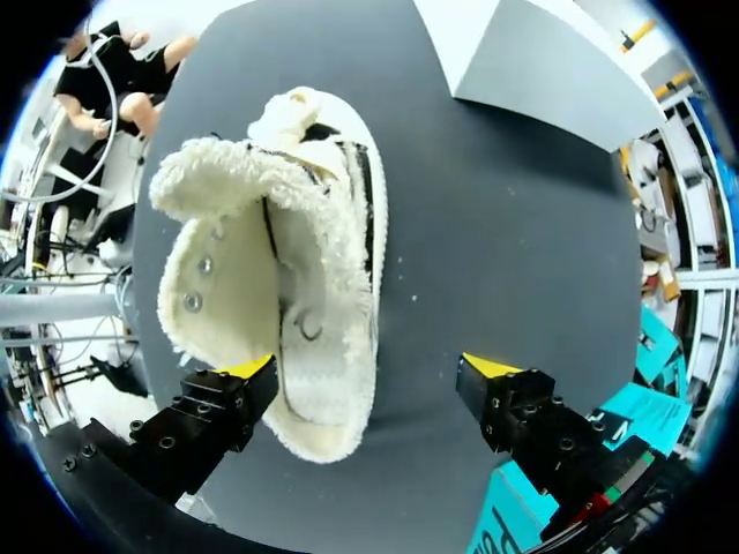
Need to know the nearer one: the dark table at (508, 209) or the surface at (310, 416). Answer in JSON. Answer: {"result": "surface at (310, 416)"}
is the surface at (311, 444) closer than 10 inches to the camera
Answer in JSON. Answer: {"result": true}
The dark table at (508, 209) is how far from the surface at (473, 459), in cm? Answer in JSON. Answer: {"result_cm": 24.6}
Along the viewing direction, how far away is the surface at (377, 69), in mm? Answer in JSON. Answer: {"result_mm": 190}
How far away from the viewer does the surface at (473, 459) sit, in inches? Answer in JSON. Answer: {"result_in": 7.0}
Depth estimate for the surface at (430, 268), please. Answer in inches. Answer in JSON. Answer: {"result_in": 7.2}
